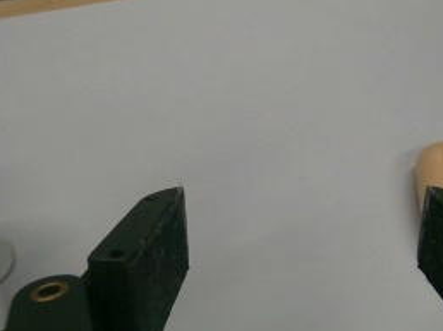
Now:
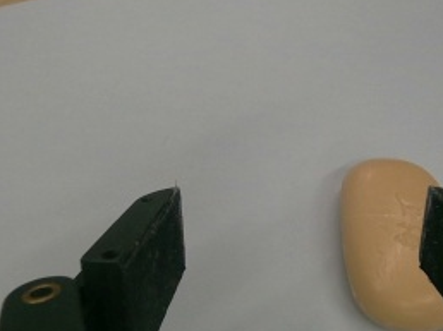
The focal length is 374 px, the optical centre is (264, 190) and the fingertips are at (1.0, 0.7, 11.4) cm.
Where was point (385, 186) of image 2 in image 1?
out of view
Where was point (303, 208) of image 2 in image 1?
[379, 184]
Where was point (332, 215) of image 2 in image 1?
[408, 192]
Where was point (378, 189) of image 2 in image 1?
out of view
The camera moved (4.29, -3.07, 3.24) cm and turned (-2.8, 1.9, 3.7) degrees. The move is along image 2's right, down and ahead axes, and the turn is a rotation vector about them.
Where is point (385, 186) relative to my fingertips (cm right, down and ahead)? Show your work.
Match in image 1: out of view, so can't triangulate
Depth by eye ≈ 18.8 cm
Right of the camera = (x − centre x) × depth / focal length = (385 − 264) × 18.8 / 374 = 6.1 cm
Down from the camera = (y − centre y) × depth / focal length = (186 − 190) × 18.8 / 374 = -0.2 cm
Offset = (right, down, depth) − fingertips = (6.1, -0.2, 18.8) − (1.0, 0.7, 11.4) = (5.1, -0.9, 7.4) cm
Between the fingers? no
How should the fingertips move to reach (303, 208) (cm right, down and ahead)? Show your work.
Match in image 1: (379, 184)
Lens distortion: small
Without the rotation = (379, 184) rotated by (2.8, -1.9, -3.7) degrees = (365, 159)
Disparity in x = 365 − 303 = 62 px
Pixels from centre = 365 − 264 = 101 px
Depth = (focal length × move right − pixels from centre × move ahead) / disparity = (374 × 4.29 − 101 × 3.24) / 62 = (1604.46 − 327.24) / 62 = 1277.22 / 62 = 20.6 cm
Right of the camera = (x − centre x) × depth / focal length = (303 − 264) × 20.6 / 374 = 2.1 cm
Down from the camera = (y − centre y) × depth / focal length = (208 − 190) × 20.6 / 374 = 1.0 cm
Offset = (right, down, depth) − fingertips = (2.1, 1.0, 20.6) − (1.0, 0.7, 11.4) = (1.1, 0.3, 9.2) cm
Between the fingers? no
